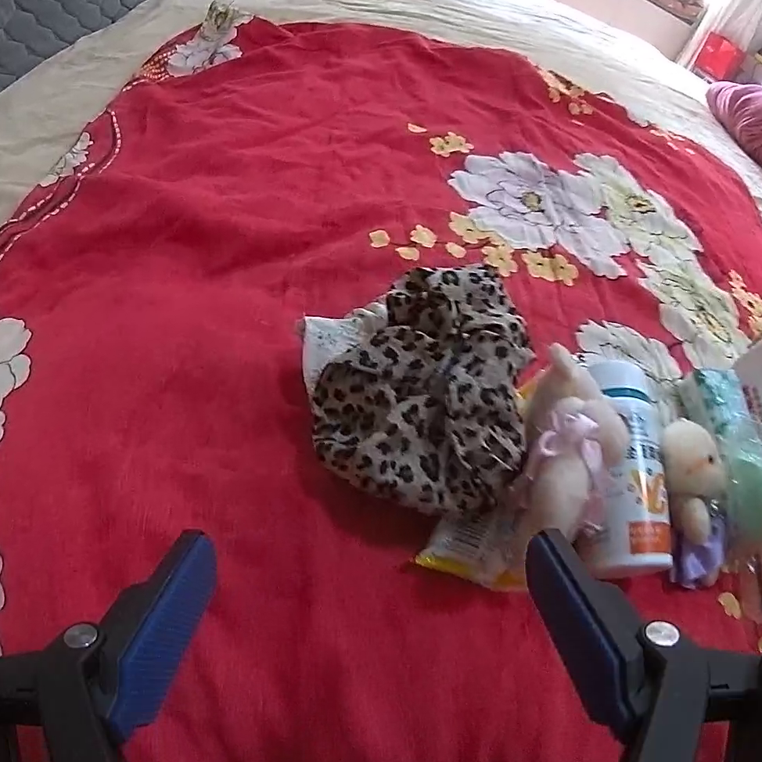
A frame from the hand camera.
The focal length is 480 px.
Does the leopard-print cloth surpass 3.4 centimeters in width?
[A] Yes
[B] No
[A]
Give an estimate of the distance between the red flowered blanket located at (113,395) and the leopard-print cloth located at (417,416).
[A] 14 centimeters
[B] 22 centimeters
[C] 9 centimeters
[A]
